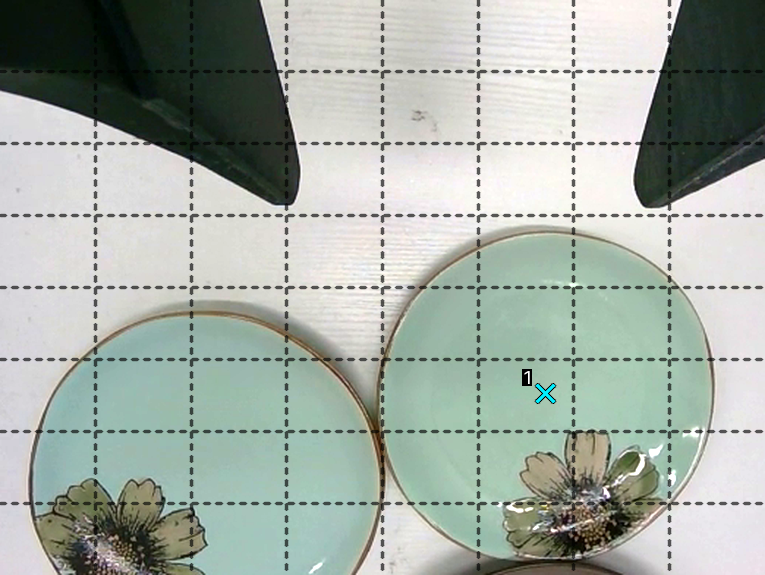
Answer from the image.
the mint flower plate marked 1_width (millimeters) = 198
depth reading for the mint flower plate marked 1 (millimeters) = 345
